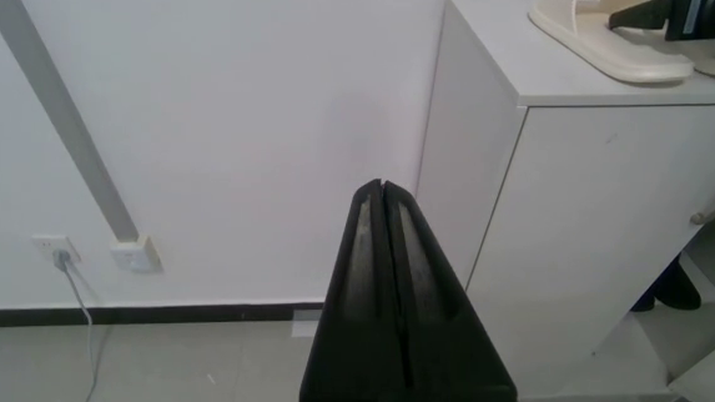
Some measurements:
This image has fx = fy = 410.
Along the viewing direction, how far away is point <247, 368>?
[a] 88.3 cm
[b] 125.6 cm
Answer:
a
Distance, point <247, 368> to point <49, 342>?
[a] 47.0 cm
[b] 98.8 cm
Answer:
a
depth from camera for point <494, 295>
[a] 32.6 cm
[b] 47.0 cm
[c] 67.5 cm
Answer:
b
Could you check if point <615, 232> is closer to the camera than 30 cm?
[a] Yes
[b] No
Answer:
b
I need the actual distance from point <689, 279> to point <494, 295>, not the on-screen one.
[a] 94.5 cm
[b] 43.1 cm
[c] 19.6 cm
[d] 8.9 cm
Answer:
b
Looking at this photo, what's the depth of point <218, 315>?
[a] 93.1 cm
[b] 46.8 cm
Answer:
a
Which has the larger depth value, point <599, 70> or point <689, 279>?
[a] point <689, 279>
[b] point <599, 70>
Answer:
a
